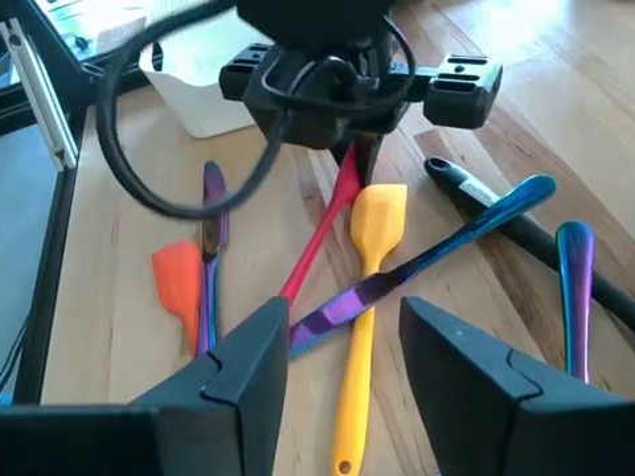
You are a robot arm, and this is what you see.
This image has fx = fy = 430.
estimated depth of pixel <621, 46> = 37.1 centimetres
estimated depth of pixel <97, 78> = 48.5 centimetres
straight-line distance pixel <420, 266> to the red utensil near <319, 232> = 7.9 centimetres
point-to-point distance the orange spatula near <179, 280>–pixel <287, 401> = 12.4 centimetres
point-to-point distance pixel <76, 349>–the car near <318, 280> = no car in this image
